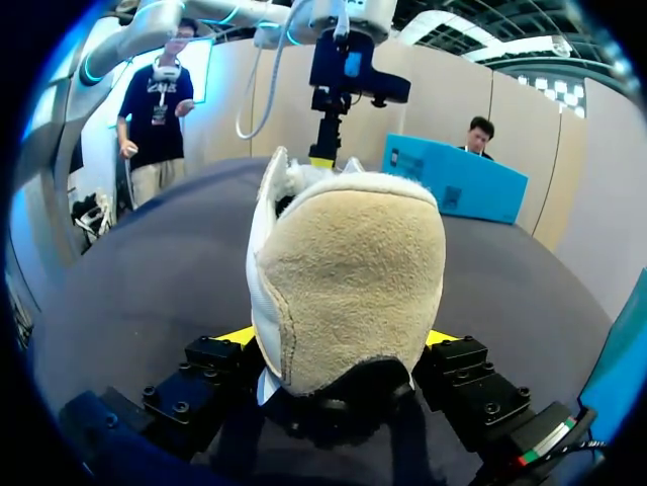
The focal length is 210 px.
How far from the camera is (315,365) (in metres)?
0.07

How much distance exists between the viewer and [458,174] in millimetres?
352

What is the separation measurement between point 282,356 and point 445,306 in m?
0.17

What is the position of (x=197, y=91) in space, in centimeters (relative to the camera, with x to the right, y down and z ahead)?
(-124.7, -140.2, 119.1)

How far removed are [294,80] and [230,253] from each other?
70.00 inches

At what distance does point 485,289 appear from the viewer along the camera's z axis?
0.20 meters

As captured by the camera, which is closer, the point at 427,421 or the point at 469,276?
the point at 427,421

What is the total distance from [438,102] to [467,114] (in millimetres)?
294

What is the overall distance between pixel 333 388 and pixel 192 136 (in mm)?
2260

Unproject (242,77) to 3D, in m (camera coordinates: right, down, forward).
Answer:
(-0.867, -1.559, 1.320)

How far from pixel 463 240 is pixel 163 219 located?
50.7cm

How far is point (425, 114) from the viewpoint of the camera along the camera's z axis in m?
1.50

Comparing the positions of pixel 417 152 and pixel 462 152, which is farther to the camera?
pixel 417 152

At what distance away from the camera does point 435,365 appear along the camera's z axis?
0.237 ft

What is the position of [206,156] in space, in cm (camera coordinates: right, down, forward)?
(-126.9, -89.8, 164.4)

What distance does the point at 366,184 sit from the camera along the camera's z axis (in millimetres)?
61

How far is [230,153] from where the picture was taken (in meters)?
1.72

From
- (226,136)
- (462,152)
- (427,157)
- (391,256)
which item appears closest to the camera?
(391,256)

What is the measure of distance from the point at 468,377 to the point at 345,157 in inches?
70.10

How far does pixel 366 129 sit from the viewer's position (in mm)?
1548

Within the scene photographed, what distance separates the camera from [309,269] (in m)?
0.06

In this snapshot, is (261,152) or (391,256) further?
(261,152)

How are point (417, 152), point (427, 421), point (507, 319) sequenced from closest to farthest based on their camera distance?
1. point (427, 421)
2. point (507, 319)
3. point (417, 152)
